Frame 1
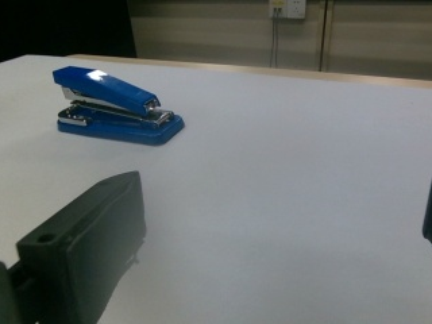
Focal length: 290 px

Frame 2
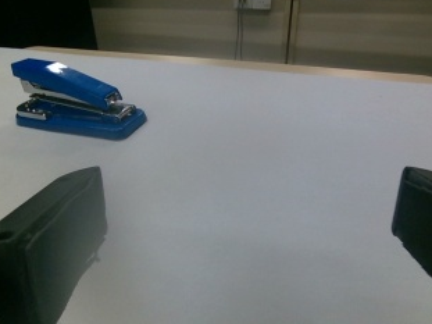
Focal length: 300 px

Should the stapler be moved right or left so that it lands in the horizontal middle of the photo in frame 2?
right

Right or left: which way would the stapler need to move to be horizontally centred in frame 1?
right

